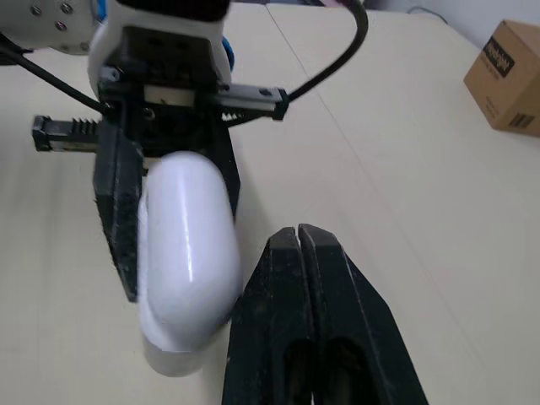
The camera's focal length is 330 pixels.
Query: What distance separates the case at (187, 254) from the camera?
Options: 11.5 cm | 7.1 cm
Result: 7.1 cm
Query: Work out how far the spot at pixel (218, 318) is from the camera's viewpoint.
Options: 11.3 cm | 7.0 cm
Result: 7.0 cm
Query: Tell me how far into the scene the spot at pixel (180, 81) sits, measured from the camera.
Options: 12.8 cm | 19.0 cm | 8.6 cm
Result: 12.8 cm
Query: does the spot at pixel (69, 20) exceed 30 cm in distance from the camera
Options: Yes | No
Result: No
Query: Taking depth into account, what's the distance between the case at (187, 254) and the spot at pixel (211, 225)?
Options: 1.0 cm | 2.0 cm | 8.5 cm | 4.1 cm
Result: 1.0 cm
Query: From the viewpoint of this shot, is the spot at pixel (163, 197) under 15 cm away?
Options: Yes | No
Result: Yes
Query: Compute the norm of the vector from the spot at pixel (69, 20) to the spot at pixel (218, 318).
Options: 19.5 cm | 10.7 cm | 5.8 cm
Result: 19.5 cm
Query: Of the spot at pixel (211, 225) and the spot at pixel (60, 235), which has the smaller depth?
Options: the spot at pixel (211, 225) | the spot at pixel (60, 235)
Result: the spot at pixel (211, 225)
